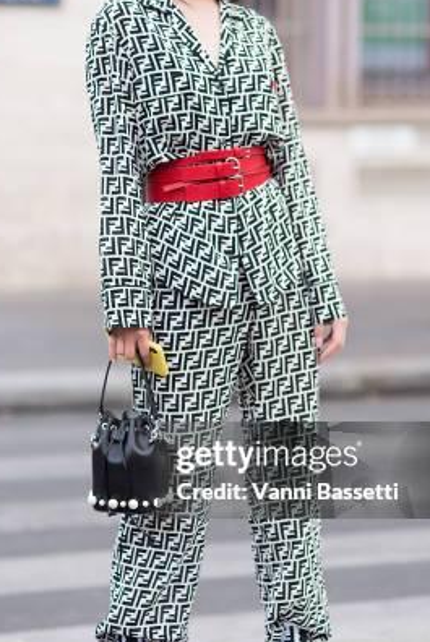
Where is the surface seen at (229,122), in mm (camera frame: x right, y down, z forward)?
(30, -412, 5388)

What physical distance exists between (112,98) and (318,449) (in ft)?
2.84

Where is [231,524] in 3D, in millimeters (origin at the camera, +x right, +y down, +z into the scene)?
(60, 755, 9651)

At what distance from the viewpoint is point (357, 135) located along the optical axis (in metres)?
20.0

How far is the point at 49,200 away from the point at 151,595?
541 inches

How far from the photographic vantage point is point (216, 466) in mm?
5478

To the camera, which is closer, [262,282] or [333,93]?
[262,282]

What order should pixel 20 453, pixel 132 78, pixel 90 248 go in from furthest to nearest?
pixel 90 248 > pixel 20 453 > pixel 132 78

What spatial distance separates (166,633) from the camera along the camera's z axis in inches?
215

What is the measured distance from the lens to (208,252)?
17.6ft

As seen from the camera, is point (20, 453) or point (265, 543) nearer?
point (265, 543)

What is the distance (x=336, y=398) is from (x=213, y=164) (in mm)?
9024

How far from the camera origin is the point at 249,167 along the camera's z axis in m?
5.46

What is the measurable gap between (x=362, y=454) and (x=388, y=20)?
15063mm

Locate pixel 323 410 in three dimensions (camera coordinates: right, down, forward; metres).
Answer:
(0.58, 0.48, 13.94)

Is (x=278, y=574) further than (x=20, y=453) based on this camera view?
No

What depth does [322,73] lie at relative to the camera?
20.1m

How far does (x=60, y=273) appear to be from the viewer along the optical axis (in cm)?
1914

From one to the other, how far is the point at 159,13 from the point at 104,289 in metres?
0.60

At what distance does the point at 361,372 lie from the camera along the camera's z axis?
1450 cm

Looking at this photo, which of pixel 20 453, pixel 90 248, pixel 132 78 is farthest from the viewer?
pixel 90 248

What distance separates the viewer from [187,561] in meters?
5.46

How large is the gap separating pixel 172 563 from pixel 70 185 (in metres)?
13.8
